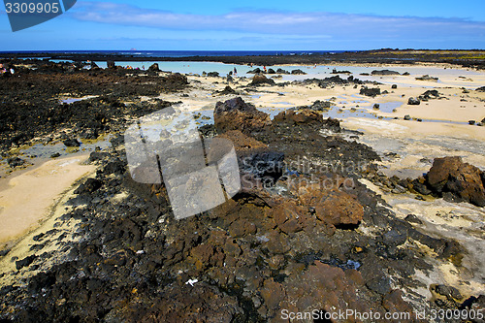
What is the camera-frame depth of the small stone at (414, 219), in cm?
541.8
